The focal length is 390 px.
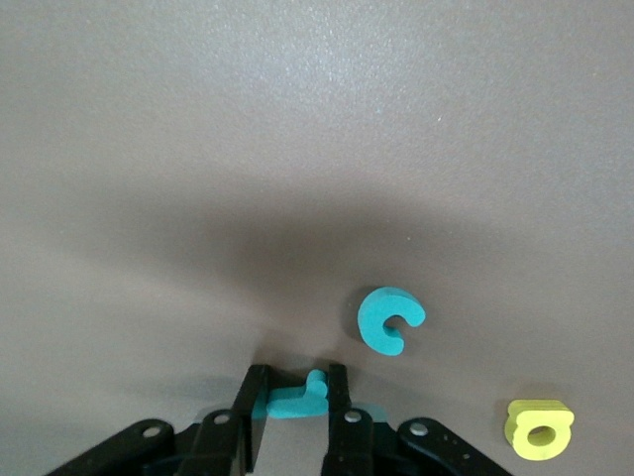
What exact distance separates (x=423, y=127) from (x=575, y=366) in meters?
0.117

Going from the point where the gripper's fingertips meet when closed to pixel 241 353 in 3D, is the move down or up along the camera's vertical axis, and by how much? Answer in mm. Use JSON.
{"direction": "up", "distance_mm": 18}

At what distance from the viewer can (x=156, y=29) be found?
0.123m

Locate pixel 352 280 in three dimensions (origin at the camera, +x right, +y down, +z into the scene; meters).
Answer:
(0.012, 0.014, 0.145)

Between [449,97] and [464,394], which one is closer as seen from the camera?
[449,97]

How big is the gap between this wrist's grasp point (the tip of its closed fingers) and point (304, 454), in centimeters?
3.0

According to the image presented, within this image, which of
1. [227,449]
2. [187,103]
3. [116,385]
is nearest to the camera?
[227,449]

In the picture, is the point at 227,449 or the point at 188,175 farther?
the point at 188,175

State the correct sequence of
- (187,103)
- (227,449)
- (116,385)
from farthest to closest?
(116,385)
(187,103)
(227,449)

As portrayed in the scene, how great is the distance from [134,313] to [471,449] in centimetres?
12.4

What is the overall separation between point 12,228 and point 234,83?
0.316 feet

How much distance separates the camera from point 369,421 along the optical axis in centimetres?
11.6

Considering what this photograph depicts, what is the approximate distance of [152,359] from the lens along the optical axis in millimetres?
152

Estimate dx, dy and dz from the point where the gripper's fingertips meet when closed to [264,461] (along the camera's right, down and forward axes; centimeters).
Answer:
(-1.4, 3.3, 0.2)

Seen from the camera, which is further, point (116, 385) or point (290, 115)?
point (116, 385)

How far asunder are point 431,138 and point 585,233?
70mm

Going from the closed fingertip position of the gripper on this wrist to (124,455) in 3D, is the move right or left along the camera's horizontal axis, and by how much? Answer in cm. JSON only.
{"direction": "left", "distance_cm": 4.0}

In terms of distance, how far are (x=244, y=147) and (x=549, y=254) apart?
119mm

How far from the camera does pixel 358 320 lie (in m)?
0.146

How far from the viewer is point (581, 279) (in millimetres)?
147

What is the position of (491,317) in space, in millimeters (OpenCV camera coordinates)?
(68, 30, 150)

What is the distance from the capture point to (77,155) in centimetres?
13.2

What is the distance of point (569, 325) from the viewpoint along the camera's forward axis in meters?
0.152

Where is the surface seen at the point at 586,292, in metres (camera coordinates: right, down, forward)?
(0.104, 0.019, 0.148)

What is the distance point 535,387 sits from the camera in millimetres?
159

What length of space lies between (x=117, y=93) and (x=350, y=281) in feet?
0.340

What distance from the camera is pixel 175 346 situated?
0.151 m
